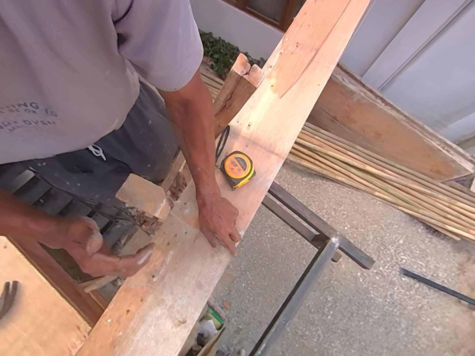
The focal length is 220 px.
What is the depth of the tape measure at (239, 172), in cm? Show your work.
Opposite edges: (228, 154), (247, 182)
True size ≈ 8.3 cm
Apparent size = √((247 - 228)² + (182 - 154)²) = 34 px
Distance from the camera = focal length × true size / apparent size = 220 × 8.3 / 34 = 53.7 cm
